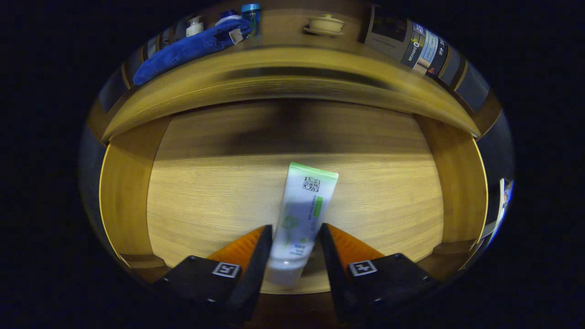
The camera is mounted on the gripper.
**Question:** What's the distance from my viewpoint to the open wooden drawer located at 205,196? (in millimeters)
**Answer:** 160 mm

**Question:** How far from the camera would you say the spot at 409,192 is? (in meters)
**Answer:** 0.175 m

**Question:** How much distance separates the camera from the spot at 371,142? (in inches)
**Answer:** 8.0 in

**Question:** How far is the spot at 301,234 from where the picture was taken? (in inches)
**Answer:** 5.3 in

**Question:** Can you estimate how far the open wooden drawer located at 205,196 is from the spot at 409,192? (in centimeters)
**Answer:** 28.1 cm

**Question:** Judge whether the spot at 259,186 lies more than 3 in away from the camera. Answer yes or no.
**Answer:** yes

